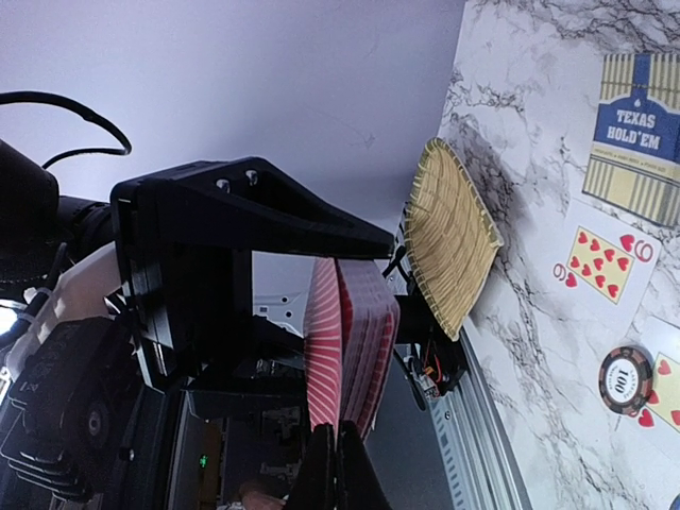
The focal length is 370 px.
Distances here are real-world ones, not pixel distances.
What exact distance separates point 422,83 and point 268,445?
327.3cm

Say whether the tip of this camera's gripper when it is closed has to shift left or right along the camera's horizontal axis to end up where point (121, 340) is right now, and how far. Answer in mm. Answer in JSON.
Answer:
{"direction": "left", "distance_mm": 67}

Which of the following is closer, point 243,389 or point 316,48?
point 243,389

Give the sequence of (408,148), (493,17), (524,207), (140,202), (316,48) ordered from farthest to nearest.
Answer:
1. (408,148)
2. (316,48)
3. (493,17)
4. (524,207)
5. (140,202)

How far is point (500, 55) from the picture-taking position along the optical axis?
0.305 metres

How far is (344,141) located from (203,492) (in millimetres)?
4502

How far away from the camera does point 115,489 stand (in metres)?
2.907

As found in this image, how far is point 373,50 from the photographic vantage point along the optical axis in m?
0.446

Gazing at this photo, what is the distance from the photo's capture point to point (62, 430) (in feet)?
0.203

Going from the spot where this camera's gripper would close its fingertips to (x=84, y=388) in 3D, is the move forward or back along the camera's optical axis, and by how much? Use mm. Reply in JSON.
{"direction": "back", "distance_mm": 17}

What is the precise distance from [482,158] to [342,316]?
1.045 feet

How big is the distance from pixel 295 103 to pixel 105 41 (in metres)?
0.297

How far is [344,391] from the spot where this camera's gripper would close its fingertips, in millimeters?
14

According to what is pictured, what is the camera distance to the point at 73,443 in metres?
0.066

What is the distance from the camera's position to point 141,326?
136 millimetres

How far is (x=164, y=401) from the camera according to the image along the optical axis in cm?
359.9

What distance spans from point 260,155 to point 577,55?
0.440m

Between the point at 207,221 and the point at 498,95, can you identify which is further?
the point at 498,95

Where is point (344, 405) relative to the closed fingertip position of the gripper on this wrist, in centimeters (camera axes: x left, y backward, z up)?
(-0.3, -0.7, 0.7)

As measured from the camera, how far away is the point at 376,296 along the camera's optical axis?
0.323ft

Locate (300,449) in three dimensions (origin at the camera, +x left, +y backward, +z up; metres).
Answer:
(0.273, -2.904, -1.742)

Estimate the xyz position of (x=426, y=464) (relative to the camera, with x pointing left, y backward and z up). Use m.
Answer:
(-0.127, -0.419, -0.282)

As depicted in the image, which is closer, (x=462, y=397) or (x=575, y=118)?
(x=575, y=118)

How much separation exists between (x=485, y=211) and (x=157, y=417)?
14.020ft

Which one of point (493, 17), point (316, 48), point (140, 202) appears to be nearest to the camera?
point (140, 202)

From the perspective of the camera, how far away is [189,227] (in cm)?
11.5

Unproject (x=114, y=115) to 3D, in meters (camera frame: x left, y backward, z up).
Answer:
(0.327, -0.459, 0.206)
